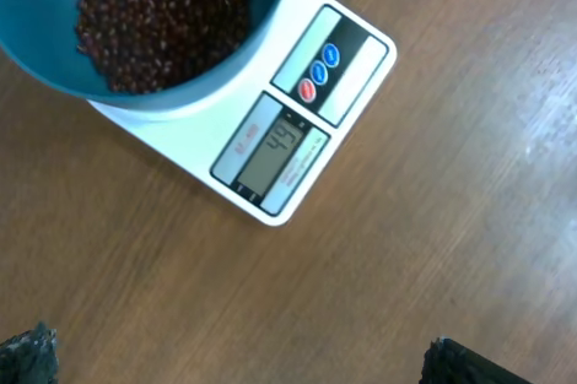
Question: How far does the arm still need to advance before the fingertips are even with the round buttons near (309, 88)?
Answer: approximately 0.210 meters

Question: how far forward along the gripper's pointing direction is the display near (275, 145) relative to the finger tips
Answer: approximately 0.193 meters

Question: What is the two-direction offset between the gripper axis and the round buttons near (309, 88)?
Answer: 0.043 meters to the right / 0.031 meters up

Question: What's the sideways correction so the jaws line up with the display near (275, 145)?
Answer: 0.020 meters to the right

